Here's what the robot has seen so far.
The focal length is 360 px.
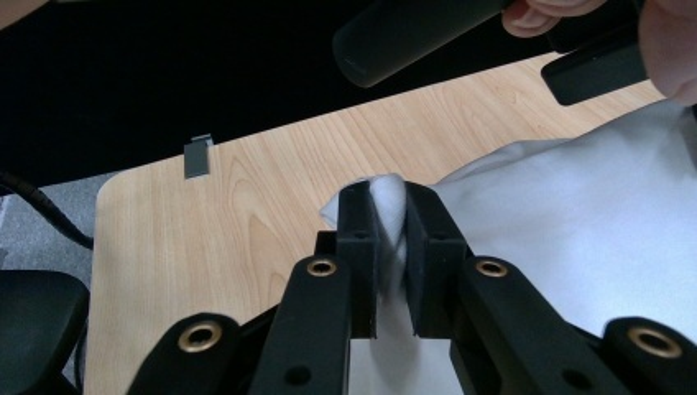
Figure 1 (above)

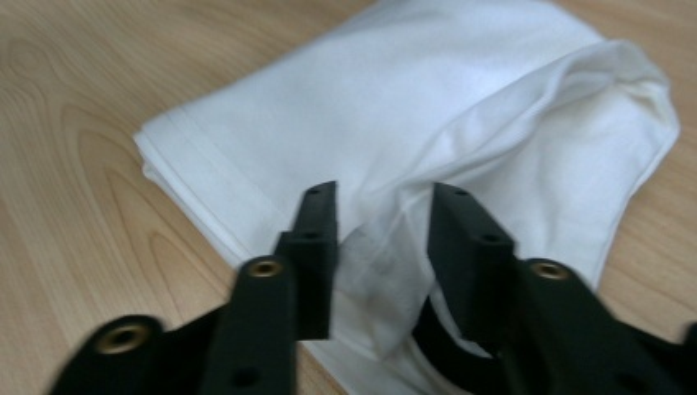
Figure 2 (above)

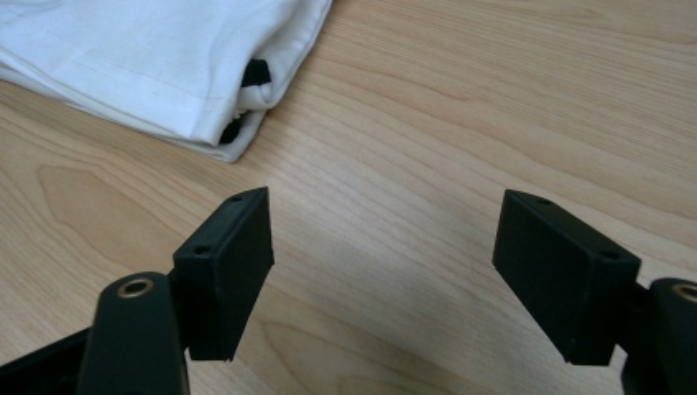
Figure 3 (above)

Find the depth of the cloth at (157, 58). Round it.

approx. 0.16 meters

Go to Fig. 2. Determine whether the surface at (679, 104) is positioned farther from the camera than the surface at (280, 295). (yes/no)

yes

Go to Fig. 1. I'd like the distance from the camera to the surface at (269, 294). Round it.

approx. 0.24 meters

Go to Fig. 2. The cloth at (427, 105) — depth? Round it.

approx. 0.16 meters

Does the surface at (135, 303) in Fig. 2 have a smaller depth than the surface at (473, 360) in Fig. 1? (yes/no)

no

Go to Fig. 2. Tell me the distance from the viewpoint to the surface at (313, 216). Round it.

approx. 0.08 meters

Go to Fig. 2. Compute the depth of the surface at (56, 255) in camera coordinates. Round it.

approx. 0.16 meters

